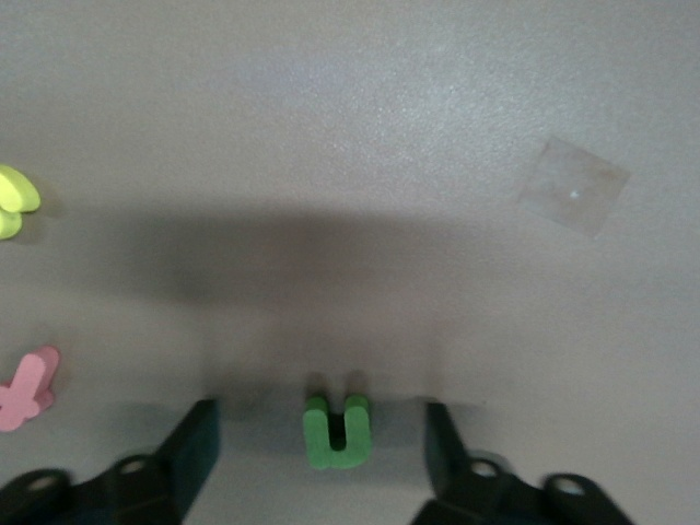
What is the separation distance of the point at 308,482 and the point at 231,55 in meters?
0.153

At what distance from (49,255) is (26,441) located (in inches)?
2.88

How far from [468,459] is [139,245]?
0.406 ft

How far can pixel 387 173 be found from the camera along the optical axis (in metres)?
0.139

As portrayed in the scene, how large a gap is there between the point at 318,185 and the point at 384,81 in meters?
0.039

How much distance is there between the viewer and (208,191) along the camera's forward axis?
0.140 m

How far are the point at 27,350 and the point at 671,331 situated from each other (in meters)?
0.229

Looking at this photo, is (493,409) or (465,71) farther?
(493,409)

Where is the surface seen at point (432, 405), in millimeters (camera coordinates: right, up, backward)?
(28, -49, -147)

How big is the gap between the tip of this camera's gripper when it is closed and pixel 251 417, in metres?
0.028

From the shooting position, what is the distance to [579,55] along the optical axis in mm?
131

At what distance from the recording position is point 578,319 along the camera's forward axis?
0.482 ft

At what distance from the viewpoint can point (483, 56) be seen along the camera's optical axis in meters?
0.132

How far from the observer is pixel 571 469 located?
6.20 inches

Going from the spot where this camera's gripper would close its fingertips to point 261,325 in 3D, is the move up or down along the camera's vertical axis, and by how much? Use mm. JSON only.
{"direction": "up", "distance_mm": 38}

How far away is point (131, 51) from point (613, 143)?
15.7 centimetres

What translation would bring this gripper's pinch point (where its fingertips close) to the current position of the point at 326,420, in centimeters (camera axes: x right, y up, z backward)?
(0.2, 0.6, 1.8)

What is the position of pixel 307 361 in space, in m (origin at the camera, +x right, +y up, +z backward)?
(-0.016, -0.035, -0.151)

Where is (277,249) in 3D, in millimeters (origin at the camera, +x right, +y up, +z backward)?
(-26, 5, -144)

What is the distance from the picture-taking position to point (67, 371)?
15.2cm

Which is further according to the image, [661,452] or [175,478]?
[661,452]

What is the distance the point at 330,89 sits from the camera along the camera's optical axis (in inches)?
5.28

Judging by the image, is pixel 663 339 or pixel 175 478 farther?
pixel 663 339

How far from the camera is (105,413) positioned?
0.155 m

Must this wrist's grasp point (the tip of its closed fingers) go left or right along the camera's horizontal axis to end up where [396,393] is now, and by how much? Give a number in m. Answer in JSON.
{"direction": "right", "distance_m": 0.027}
